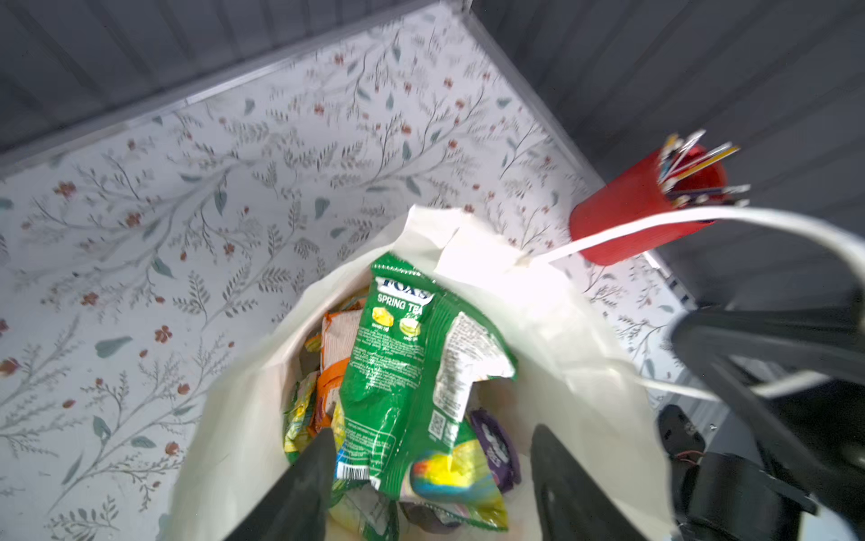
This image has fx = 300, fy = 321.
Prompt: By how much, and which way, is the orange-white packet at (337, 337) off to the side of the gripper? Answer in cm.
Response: left by 7.2

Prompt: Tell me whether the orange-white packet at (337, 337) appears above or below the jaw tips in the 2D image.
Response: above

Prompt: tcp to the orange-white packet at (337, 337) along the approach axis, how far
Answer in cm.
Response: 12.9

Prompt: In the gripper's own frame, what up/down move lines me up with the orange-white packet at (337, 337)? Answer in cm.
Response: down by 6.2

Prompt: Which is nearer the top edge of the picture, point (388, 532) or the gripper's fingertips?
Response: the gripper's fingertips

